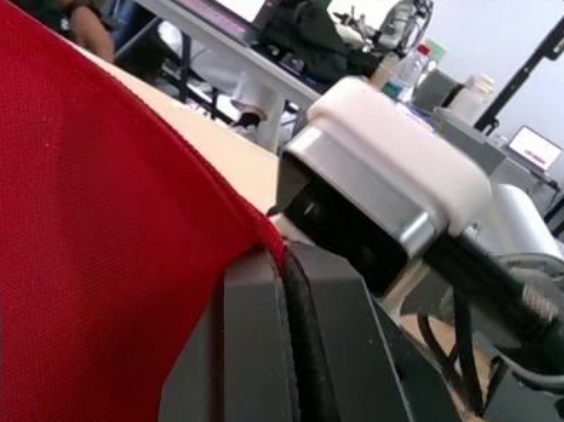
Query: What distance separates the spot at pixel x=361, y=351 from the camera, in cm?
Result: 6.7 centimetres
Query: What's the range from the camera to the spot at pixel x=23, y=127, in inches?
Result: 4.1 inches
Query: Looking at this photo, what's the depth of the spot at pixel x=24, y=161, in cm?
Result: 10.4 centimetres
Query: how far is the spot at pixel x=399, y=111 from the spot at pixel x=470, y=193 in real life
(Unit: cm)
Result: 2.5 centimetres
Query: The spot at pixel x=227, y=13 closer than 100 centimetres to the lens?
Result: no
